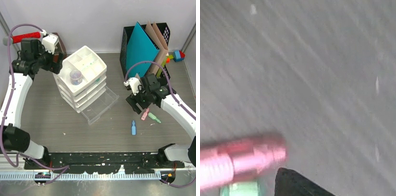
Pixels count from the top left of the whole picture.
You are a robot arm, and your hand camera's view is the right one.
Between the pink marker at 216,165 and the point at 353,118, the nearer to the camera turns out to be the pink marker at 216,165.
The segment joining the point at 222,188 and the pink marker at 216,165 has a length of 1.0 inches.
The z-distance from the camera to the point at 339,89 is 11.0 inches.
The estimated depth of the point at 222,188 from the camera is 10.5 inches.
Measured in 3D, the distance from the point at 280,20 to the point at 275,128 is 2.7 inches.
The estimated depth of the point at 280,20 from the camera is 10.0 inches.
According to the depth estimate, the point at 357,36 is 10.8 inches from the camera.
